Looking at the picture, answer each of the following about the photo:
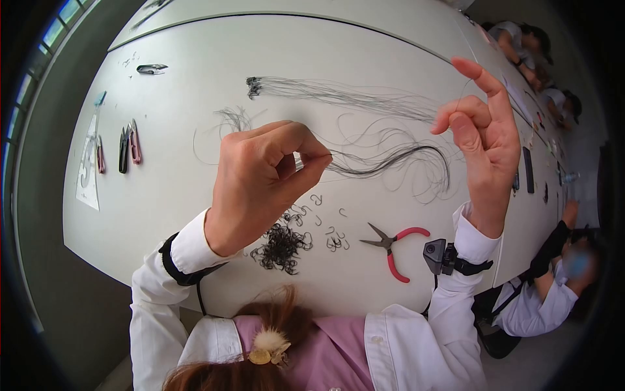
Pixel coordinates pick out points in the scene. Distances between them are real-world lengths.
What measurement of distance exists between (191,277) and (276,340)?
0.109m

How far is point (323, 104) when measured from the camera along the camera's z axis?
0.299 m

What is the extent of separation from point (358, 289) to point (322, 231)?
11.3cm

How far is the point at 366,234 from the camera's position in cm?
28.7

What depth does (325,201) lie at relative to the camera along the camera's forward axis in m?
0.285

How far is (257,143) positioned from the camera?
0.116 m

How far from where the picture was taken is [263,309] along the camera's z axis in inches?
8.66

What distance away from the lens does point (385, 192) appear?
298 mm

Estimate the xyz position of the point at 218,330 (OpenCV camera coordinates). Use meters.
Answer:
(-0.112, 0.171, 0.185)

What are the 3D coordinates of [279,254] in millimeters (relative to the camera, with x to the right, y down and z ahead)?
(-41, 88, 270)

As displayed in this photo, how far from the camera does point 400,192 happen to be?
30.0 cm

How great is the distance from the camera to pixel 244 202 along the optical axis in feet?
0.420

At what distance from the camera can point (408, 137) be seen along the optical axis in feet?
1.025

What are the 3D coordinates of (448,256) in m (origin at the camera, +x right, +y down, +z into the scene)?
(0.184, 0.085, 0.207)

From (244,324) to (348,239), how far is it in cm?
18.8
